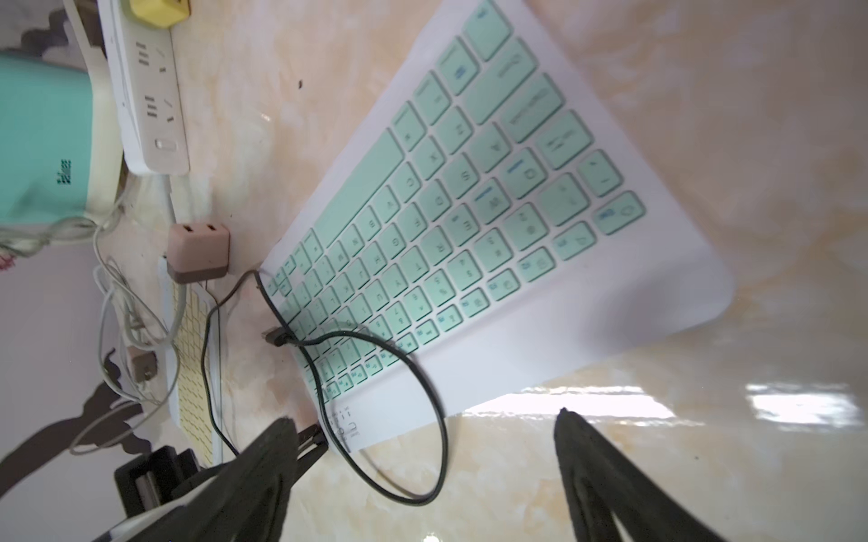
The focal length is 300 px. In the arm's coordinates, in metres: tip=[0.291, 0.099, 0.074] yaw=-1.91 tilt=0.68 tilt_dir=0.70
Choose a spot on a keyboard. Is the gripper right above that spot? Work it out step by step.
Keyboard: pixel (587, 299)
Spot straight below the gripper: (501, 357)
Gap right in the picture ≈ 0.034 m
Gap up in the picture ≈ 0.032 m
Picture right, in the arm's axes = (cos(yaw), sin(yaw)) = (cos(-1.91), sin(-1.91)) = (-0.333, -0.943)
Picture up, in the arm's axes = (-sin(yaw), cos(yaw)) = (0.943, -0.333)
Move = gap right × picture right + gap up × picture up = 0.034 × (-0.333, -0.943) + 0.032 × (0.943, -0.333) = (0.019, -0.043) m
New position = tip + move = (0.291, 0.099) + (0.019, -0.043) = (0.310, 0.056) m
Distance to move = √(0.019² + (-0.043)²) = 0.047 m
Lined up (within 0.02 m)? 0.047 ≥ 0.02, so no
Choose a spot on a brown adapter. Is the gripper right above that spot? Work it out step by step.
Brown adapter: pixel (199, 252)
Spot straight below the gripper: (501, 357)
Gap right in the picture ≈ -0.263 m
Gap up in the picture ≈ 0.032 m
Picture right, in the arm's axes = (cos(yaw), sin(yaw)) = (cos(-1.91), sin(-1.91)) = (-0.333, -0.943)
Picture up, in the arm's axes = (-sin(yaw), cos(yaw)) = (0.943, -0.333)
Move = gap right × picture right + gap up × picture up = -0.263 × (-0.333, -0.943) + 0.032 × (0.943, -0.333) = (0.118, 0.237) m
New position = tip + move = (0.291, 0.099) + (0.118, 0.237) = (0.409, 0.336) m
Distance to move = √(0.118² + 0.237²) = 0.265 m
Lined up (within 0.02 m)? 0.265 ≥ 0.02, so no
